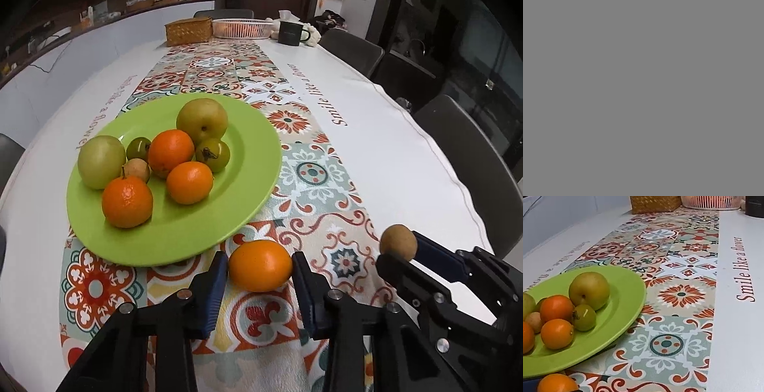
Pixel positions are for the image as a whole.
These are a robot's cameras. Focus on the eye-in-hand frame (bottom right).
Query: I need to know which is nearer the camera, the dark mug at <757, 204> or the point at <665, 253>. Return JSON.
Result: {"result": "point at <665, 253>"}
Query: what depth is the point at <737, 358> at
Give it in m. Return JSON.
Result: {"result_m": 0.183}
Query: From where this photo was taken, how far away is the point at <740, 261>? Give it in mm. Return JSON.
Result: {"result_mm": 358}
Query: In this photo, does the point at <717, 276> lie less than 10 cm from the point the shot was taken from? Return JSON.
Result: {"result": false}
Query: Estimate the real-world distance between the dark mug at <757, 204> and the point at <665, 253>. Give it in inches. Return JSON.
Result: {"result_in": 18.4}
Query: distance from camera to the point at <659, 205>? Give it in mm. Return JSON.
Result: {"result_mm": 792}
